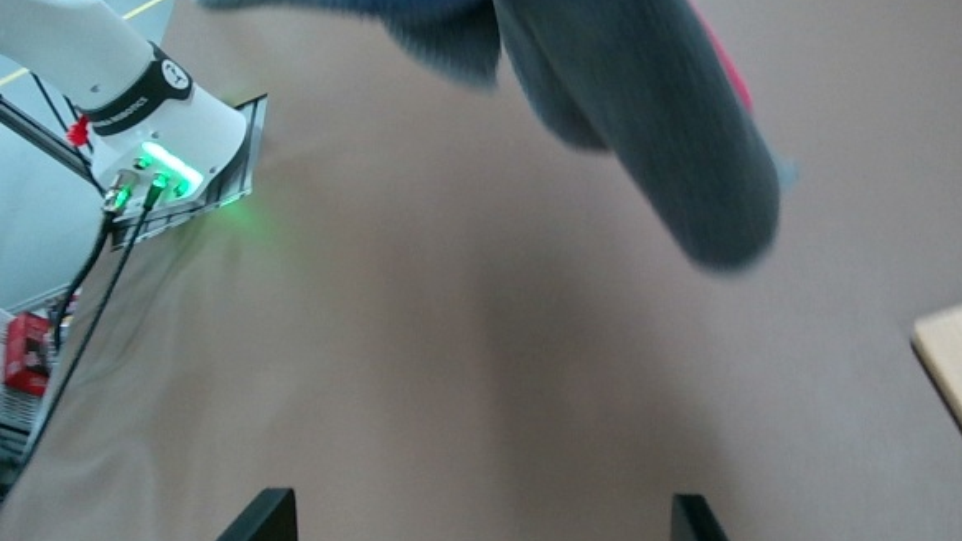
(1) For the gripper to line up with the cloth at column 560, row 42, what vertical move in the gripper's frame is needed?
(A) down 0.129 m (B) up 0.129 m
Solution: (B) up 0.129 m
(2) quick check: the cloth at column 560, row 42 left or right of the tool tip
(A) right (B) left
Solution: (A) right
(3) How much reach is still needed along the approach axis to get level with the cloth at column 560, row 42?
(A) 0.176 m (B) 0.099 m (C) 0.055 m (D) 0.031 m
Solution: (C) 0.055 m
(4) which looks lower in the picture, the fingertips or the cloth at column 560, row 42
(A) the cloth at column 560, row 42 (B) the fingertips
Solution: (B) the fingertips
